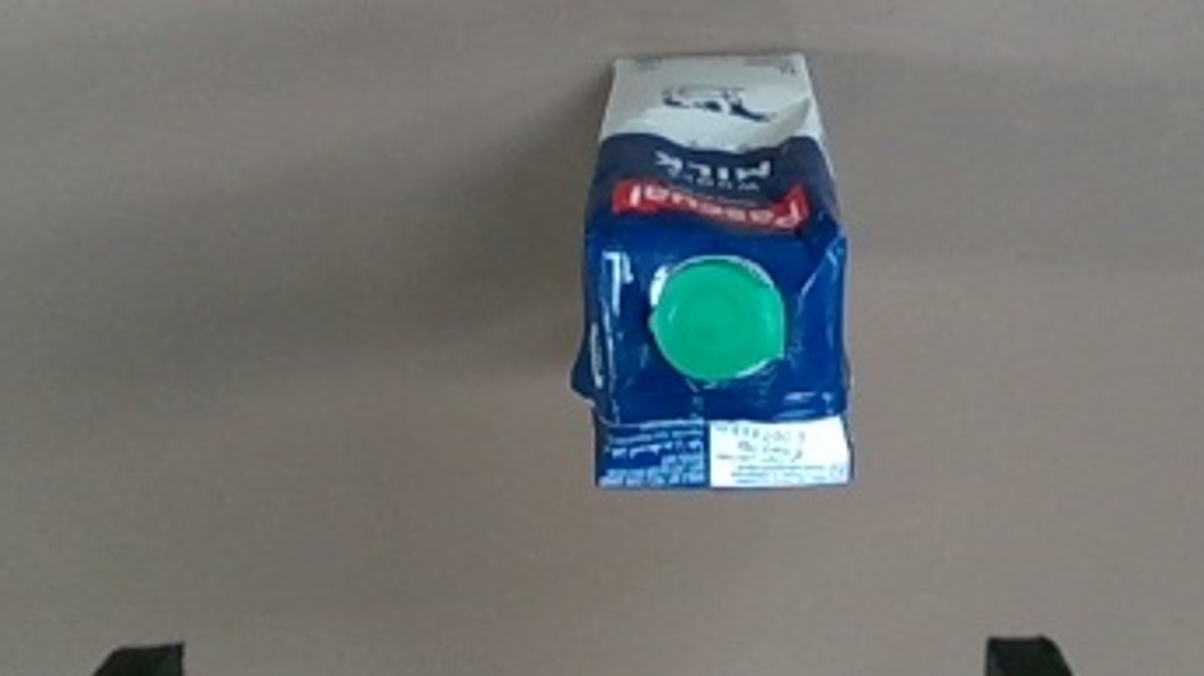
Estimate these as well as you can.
> Could you tell me whether the green cap would fit into a gap 0.7 in wide? True or false?
False
> What's the z-distance of the green cap from the camera?
13.6 in
